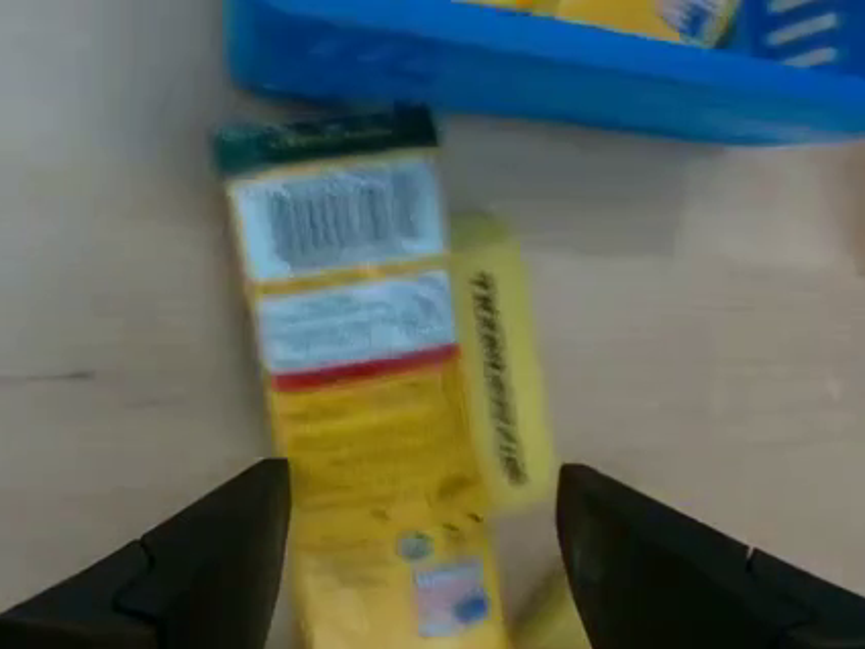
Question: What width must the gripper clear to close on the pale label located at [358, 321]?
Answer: 1.3 cm.

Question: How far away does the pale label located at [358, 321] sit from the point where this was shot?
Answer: 11.0 cm.

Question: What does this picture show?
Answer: A blurry close-up shows a yellow package with a barcode lying on a pale wooden surface between two black gripper fingers, with part of a blue container above it.

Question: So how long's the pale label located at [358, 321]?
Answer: 3.3 cm.

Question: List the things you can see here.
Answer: Yellow packages, a blue container, black gripper fingers, a wooden surface

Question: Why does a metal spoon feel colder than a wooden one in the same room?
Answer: Metal conducts heat away from your hand faster than wood does.

